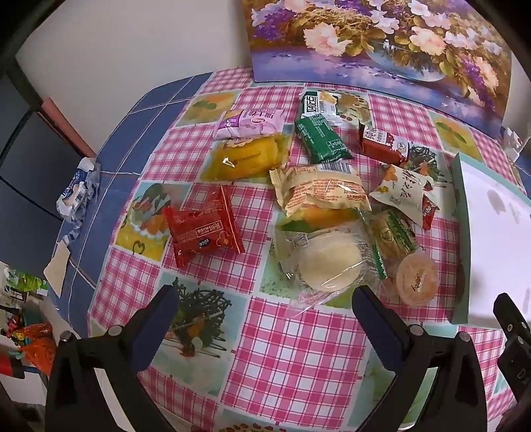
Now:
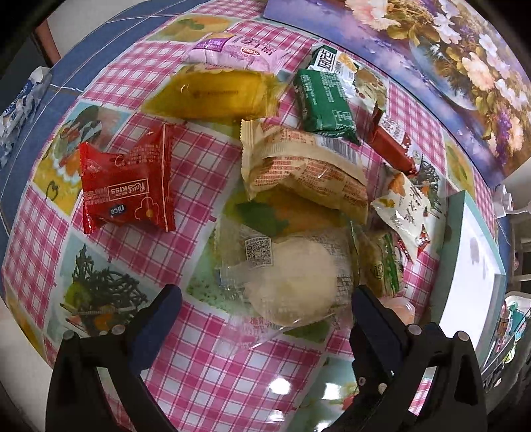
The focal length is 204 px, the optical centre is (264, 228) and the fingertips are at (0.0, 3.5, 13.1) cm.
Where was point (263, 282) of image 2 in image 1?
[307, 258]
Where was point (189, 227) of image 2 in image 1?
[254, 248]
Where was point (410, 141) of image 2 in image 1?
[393, 137]
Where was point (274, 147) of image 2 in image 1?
[293, 181]
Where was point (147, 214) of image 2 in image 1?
[225, 242]
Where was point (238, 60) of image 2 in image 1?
[252, 129]
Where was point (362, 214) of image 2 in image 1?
[365, 204]
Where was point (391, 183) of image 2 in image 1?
[384, 176]
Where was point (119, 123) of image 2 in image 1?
[184, 192]
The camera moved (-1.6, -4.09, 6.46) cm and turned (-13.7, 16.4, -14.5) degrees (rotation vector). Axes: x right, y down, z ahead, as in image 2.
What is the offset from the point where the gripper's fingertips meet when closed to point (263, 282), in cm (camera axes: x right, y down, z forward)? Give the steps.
Same point in image 1: (307, 258)
Lens distortion: small
With the camera's turn undone = (307, 258) rotated by (13.7, -16.4, 14.5) degrees = (246, 211)
Disparity in y = 211 - 282 = -71 px
Pixels from centre = 211 - 228 = -17 px
Depth = (focal length · move down - pixels from centre · move ahead) / disparity = (204 · (-4.09) - (-17) · 6.46) / (-71) = (-834.36 - (-109.82)) / (-71) = -724.54 / (-71) = 10.2 cm
Right of the camera = (x - centre x) · depth / focal length = (263 - 264) · 10.2 / 204 = 0.0 cm
Down from the camera = (y - centre y) · depth / focal length = (282 - 228) · 10.2 / 204 = 2.7 cm
Offset = (right, down, depth) - fingertips = (0.0, 2.7, 10.2) - (0.0, 3.5, 13.1) = (0.0, -0.8, -2.9) cm
Between the fingers? maybe
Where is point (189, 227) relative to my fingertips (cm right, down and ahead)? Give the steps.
Same point in image 1: (254, 248)
Lens distortion: small
With the camera's turn undone = (254, 248) rotated by (13.7, -16.4, 14.5) degrees = (194, 188)
Disparity in y = 188 - 227 = -39 px
Pixels from centre = 188 - 228 = -40 px
Depth = (focal length · move down - pixels from centre · move ahead) / disparity = (204 · (-4.09) - (-40) · 6.46) / (-39) = (-834.36 - (-258.4)) / (-39) = -575.96 / (-39) = 14.8 cm
Right of the camera ≈ -5.7 cm
Down from the camera ≈ -0.1 cm
Offset = (right, down, depth) - fingertips = (-5.7, -0.1, 14.8) - (0.0, 3.5, 13.1) = (-5.7, -3.6, 1.7) cm
Between the fingers? no
